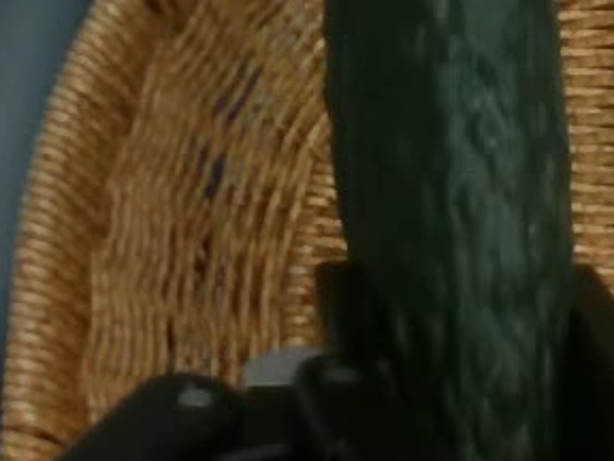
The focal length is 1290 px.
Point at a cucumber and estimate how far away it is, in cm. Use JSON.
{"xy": [446, 107], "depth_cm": 14.2}
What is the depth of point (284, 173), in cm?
30.7
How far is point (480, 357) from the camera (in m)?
0.142
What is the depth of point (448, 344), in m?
0.142
